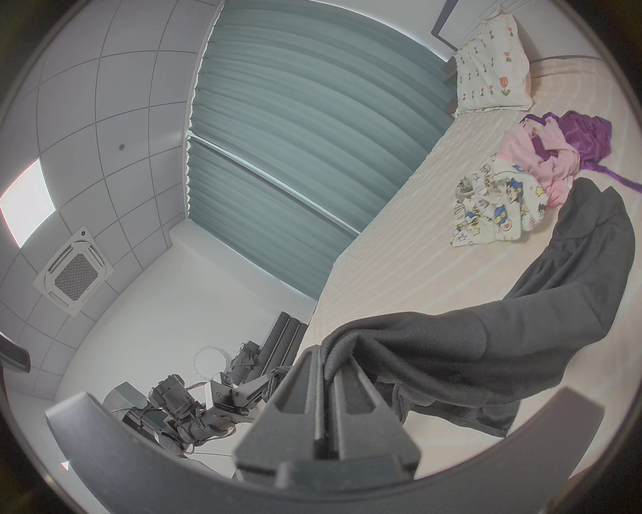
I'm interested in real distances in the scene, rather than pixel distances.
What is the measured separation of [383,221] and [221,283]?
265.8 centimetres

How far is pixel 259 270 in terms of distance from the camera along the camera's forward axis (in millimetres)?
2828

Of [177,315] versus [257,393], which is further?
[177,315]

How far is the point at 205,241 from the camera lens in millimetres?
2647

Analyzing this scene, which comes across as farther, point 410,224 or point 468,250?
point 410,224

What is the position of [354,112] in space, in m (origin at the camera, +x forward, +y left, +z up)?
(1.168, -0.284, 1.198)

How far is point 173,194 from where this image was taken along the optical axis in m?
2.11

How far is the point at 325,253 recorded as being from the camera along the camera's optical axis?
2264 millimetres

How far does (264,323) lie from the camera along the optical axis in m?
2.60

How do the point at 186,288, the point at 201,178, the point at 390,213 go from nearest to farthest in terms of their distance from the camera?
the point at 390,213 < the point at 201,178 < the point at 186,288

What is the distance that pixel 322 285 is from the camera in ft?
8.96

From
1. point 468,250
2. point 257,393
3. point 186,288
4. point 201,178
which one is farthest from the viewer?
point 186,288

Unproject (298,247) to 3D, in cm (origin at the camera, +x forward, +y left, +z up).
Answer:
(234.7, 30.4, 13.7)

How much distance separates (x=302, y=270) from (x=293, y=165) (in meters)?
1.50

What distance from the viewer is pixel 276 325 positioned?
2.47 metres

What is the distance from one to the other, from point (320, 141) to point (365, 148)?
0.41m

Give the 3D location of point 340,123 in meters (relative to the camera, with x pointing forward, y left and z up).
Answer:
(1.258, -0.173, 1.148)

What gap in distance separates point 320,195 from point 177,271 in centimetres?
265.7

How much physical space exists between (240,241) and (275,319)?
1392mm

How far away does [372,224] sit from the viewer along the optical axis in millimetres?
1343

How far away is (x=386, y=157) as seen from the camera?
133.2 cm

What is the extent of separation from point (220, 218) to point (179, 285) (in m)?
1.30

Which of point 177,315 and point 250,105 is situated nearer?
point 250,105
